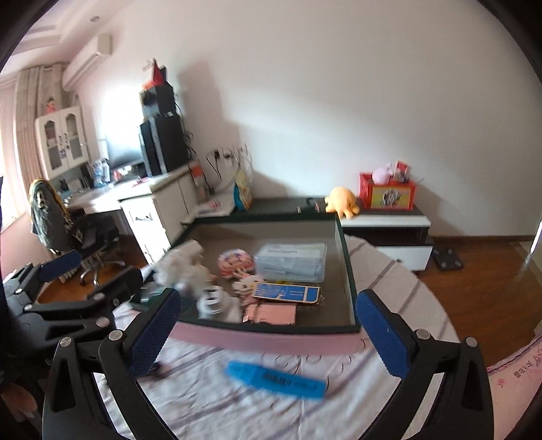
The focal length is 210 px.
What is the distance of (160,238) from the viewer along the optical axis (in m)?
1.106

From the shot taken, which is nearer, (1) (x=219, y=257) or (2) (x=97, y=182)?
(1) (x=219, y=257)

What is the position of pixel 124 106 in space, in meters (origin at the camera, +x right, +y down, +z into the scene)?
(-1.220, -1.071, 1.222)

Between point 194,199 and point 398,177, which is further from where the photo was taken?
point 194,199

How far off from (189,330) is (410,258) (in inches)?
48.04

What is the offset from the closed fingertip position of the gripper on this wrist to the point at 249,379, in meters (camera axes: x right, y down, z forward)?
(-0.019, 0.111, 0.040)

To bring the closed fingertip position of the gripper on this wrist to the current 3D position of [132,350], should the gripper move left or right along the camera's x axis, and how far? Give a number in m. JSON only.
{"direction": "left", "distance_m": 0.051}

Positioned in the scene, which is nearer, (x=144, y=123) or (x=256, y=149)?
(x=144, y=123)

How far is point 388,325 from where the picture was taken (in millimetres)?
71

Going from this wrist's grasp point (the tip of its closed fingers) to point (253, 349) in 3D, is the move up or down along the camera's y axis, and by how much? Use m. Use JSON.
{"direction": "down", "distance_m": 0.092}

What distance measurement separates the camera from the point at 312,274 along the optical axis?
245 millimetres

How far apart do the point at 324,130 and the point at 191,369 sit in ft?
4.231

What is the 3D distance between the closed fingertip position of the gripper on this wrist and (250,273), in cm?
18.5

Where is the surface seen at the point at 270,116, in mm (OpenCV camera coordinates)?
(22, -710, 1147)

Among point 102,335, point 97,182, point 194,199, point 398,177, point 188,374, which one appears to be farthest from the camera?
point 97,182

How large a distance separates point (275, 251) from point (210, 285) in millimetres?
96

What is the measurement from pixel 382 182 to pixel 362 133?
0.329 metres

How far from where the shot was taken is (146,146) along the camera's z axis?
1.019m

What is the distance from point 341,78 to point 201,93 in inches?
35.77

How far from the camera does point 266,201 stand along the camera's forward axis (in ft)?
4.459

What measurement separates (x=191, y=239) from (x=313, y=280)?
0.247 meters

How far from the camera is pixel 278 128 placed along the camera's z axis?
3.873 ft

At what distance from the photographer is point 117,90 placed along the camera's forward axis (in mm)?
1145

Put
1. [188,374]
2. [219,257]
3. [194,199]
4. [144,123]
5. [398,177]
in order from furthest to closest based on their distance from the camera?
[194,199] → [398,177] → [144,123] → [219,257] → [188,374]

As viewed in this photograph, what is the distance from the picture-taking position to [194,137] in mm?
1295

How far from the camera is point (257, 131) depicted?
121.2 centimetres

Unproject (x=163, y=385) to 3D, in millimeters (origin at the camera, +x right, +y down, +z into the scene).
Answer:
(-118, 175, 167)
